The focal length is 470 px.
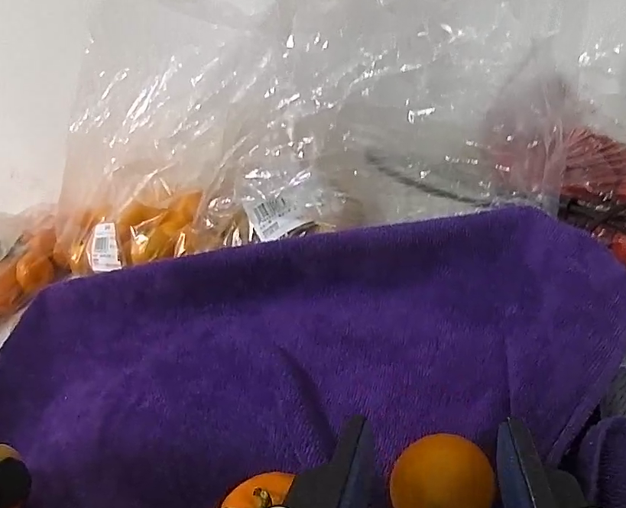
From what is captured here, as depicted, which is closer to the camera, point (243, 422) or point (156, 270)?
point (243, 422)

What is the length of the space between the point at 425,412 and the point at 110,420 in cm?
16.2

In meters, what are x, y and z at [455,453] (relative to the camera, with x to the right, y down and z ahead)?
(0.037, 0.054, 0.114)

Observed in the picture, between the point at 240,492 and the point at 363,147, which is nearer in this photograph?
the point at 240,492

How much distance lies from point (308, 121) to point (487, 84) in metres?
0.10

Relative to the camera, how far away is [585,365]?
12.8cm

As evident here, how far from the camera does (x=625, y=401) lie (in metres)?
0.14

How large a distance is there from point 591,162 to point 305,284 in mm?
175

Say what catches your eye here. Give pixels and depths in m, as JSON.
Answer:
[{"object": "towel", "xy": [274, 341], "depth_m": 0.228}]

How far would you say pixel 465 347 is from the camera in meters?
0.19

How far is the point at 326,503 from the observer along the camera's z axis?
0.08 metres

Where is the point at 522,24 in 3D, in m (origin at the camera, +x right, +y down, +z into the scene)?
(0.080, -0.099, 0.166)

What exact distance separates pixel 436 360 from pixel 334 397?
1.79 inches

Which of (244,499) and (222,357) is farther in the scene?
(222,357)

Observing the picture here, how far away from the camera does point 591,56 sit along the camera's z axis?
0.885ft

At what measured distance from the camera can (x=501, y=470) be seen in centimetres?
9.4

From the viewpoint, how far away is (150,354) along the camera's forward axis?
0.832 ft

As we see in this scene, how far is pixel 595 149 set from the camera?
9.48 inches
